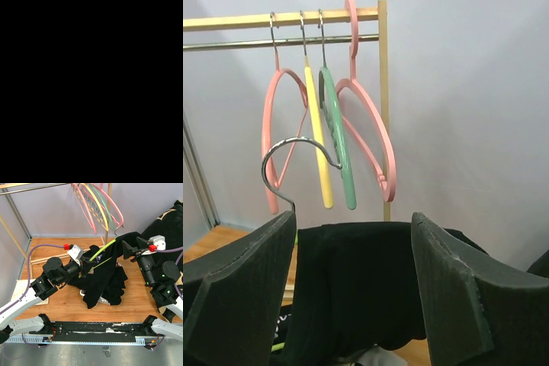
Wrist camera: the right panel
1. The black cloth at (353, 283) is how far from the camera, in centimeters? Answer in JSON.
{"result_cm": 25.9}
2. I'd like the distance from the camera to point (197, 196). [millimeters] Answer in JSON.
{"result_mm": 951}
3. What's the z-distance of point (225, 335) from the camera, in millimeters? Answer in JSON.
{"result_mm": 75}
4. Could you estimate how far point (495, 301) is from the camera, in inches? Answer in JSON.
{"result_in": 2.2}
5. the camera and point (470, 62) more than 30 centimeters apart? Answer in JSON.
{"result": true}
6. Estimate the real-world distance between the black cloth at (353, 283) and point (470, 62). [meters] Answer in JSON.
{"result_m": 0.483}
